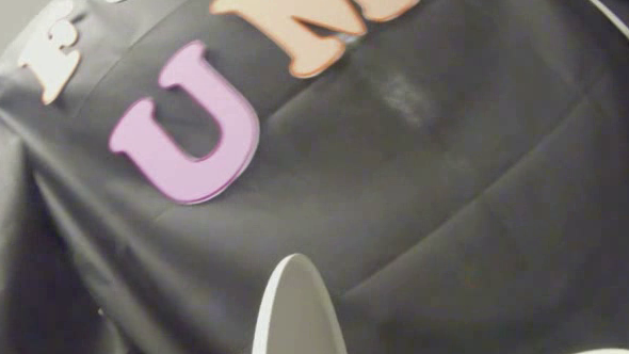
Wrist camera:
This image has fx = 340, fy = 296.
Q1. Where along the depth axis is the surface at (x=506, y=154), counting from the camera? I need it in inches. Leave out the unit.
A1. 17.5

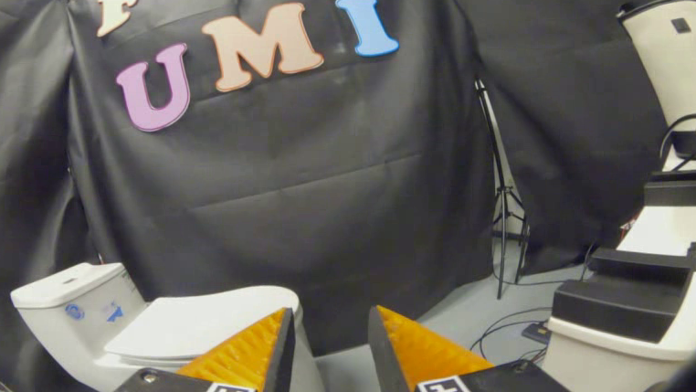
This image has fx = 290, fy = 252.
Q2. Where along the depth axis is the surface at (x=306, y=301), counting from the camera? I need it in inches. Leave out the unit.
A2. 30.9

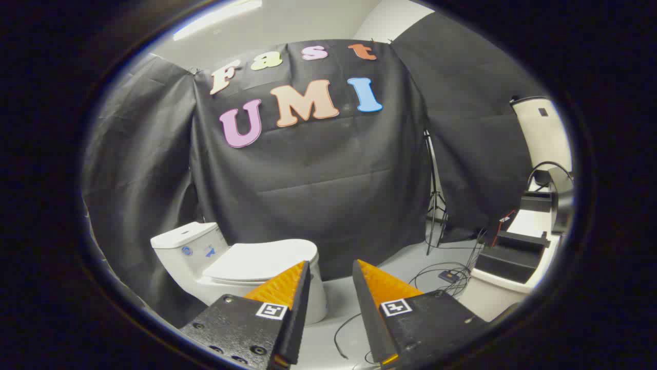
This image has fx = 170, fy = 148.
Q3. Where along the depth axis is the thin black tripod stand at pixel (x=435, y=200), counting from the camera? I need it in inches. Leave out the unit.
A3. 34.3

